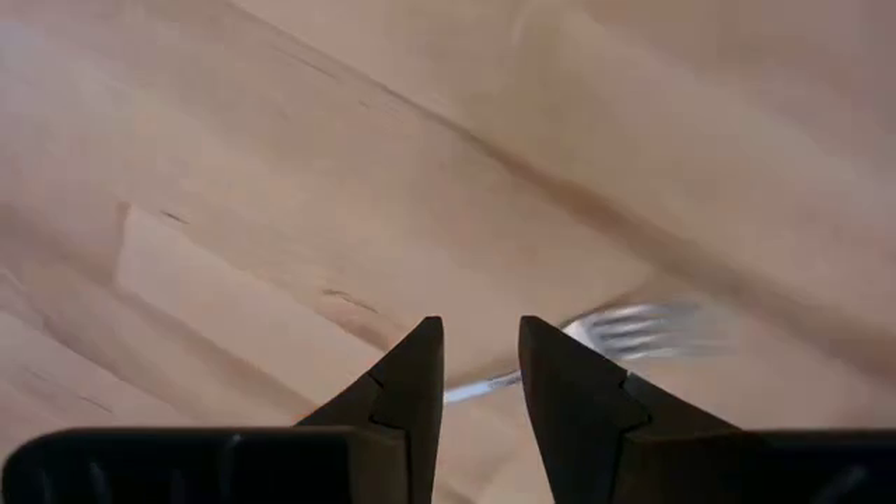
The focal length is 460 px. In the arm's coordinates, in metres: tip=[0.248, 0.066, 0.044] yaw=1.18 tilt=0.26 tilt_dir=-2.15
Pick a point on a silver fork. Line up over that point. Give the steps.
Silver fork: at (636, 331)
Going straight down, the gripper lands at: (513, 262)
Error right in the picture ≈ 0.043 m
Error up in the picture ≈ -0.021 m
Picture right, in the arm's axes = (cos(yaw), sin(yaw)) = (cos(1.18), sin(1.18)) = (0.381, 0.925)
Picture up, in the arm's axes = (-sin(yaw), cos(yaw)) = (-0.925, 0.381)
Move = error right * picture right + error up * picture up = 0.043 * (0.381, 0.925) + (-0.021) * (-0.925, 0.381) = (0.036, 0.032) m
New position = tip + move = (0.248, 0.066) + (0.036, 0.032) = (0.284, 0.098) m
Length of the move = sqrt(0.036^2 + 0.032^2) = 0.048 m
Lined up to begin with (within 0.02 m)? 0.048 >= 0.02, so no
